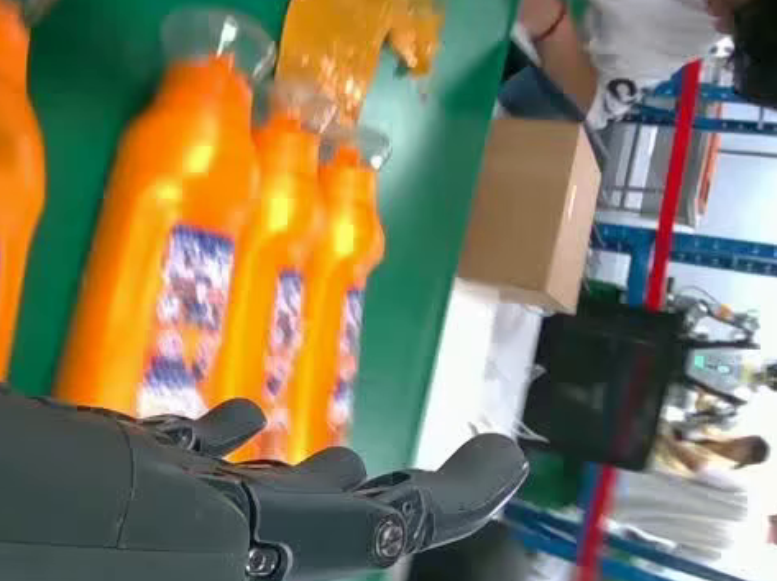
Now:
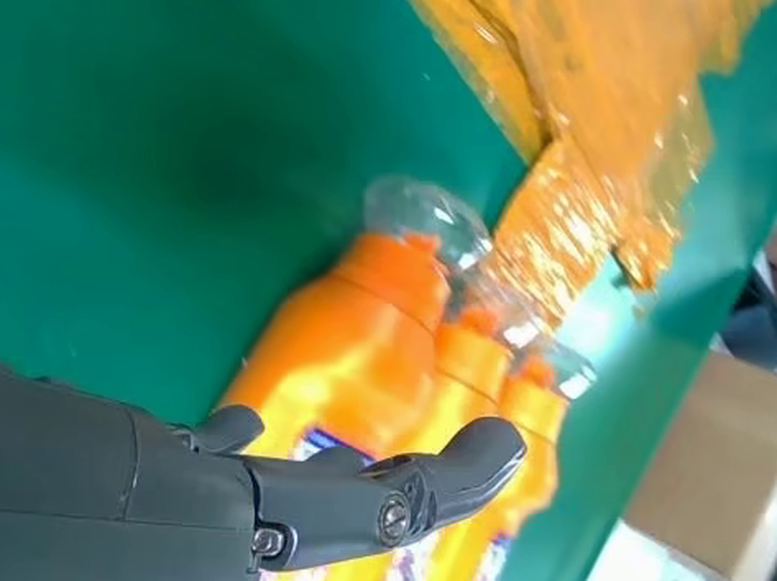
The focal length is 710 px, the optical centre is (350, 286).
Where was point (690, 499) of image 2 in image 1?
[503, 242]
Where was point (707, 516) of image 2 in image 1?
[518, 251]
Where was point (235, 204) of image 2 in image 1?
[52, 63]
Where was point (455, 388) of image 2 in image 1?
[280, 174]
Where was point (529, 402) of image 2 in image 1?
[347, 179]
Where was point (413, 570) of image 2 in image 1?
[290, 325]
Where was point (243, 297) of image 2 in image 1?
[85, 144]
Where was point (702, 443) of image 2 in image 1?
[503, 195]
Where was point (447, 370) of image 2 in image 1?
[270, 164]
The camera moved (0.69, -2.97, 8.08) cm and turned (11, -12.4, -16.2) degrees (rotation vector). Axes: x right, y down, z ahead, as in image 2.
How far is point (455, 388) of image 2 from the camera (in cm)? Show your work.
Same point in image 1: (280, 174)
Lens distortion: small
Corrected for the turn = (280, 174) rotated by (-11, 12.4, 16.2) degrees = (447, 316)
Disparity in y = 316 - 388 = -72 px
Pixels from centre = 316 - 286 = 30 px
Depth = (focal length × move down - pixels from centre × move ahead) / disparity = (710 × (-2.97) - 30 × 8.08) / (-72) = (-2108.7 - 242.4) / (-72) = -2351.1 / (-72) = 32.7 cm
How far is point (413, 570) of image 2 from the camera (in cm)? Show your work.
Same point in image 1: (290, 325)
Lens distortion: small
Corrected for the turn = (290, 325) rotated by (-11, 12.4, 16.2) degrees = (415, 467)
Disparity in y = 467 - 570 = -103 px
Pixels from centre = 467 - 286 = 181 px
Depth = (focal length × move down - pixels from centre × move ahead) / disparity = (710 × (-2.97) - 181 × 8.08) / (-103) = (-2108.7 - 1462.48) / (-103) = -3571.18 / (-103) = 34.7 cm
